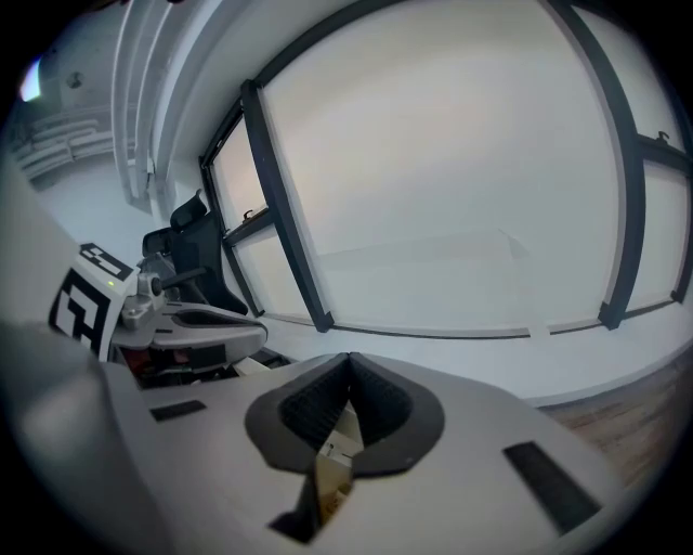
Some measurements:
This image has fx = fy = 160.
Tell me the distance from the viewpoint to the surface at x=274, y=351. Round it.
About 97 centimetres

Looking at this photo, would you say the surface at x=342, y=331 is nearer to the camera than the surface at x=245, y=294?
Yes

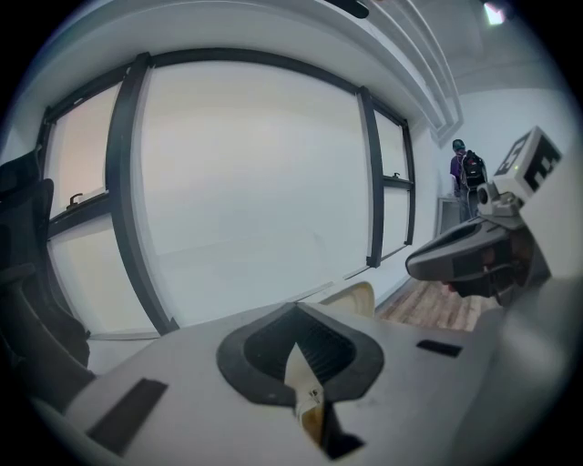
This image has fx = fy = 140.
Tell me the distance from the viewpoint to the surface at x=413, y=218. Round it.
About 156 centimetres

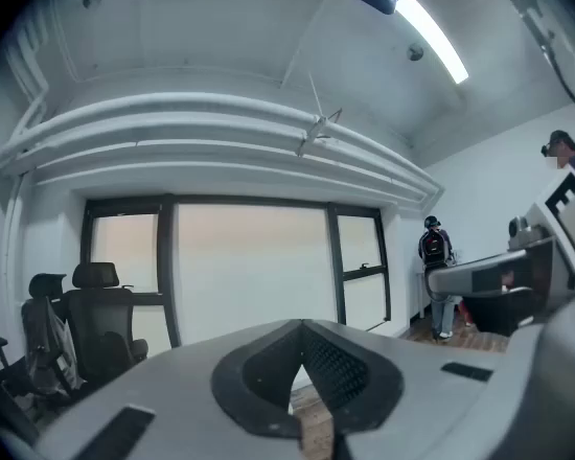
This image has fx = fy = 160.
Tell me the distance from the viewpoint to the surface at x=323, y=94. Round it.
About 181 centimetres

